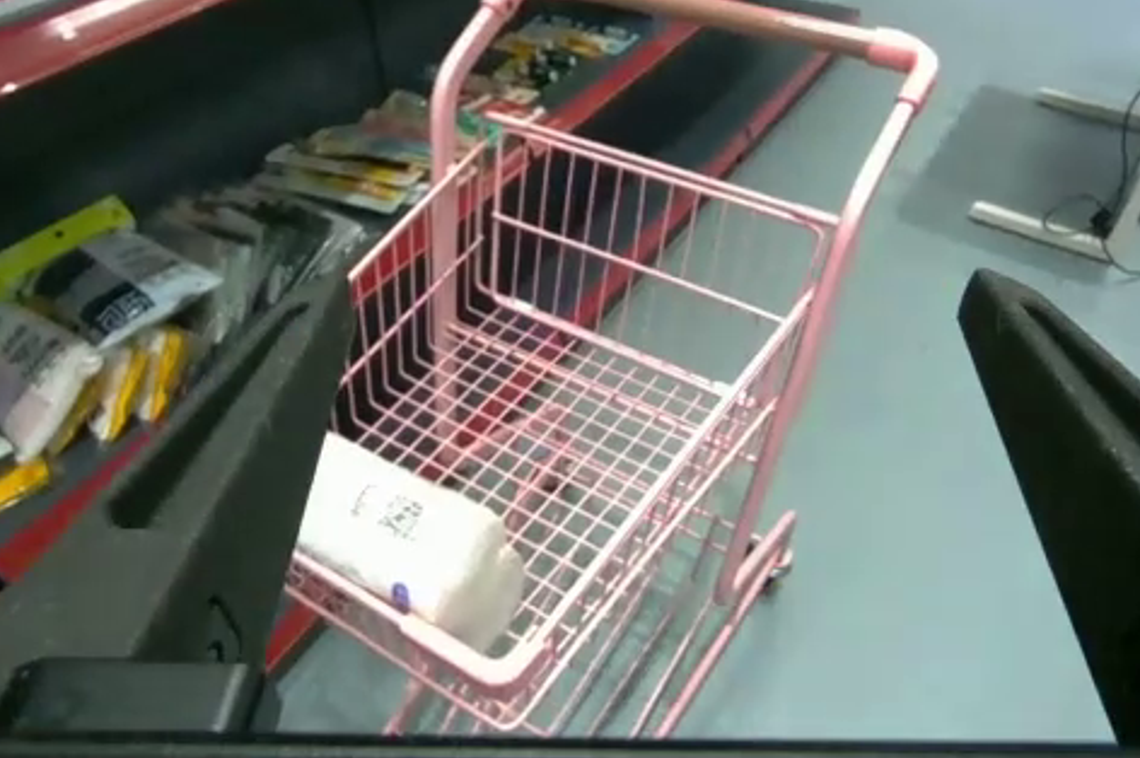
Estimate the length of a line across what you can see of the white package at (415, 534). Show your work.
True size: about 7.1 cm
Edge pixels: (384, 596), (440, 486)
Apparent size = sqrt((440 - 384)^2 + (596 - 486)^2) = 123 px
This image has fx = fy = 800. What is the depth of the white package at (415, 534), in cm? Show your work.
Distance = focal length * true size / apparent size = 800 * 7.1 / 123 = 46.2 cm
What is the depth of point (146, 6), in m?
0.696
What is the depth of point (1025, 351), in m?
0.106
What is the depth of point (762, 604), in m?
1.222
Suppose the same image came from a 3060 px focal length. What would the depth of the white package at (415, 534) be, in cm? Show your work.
Distance = focal length * true size / apparent size = 3060 * 7.1 / 123 = 176.6 cm
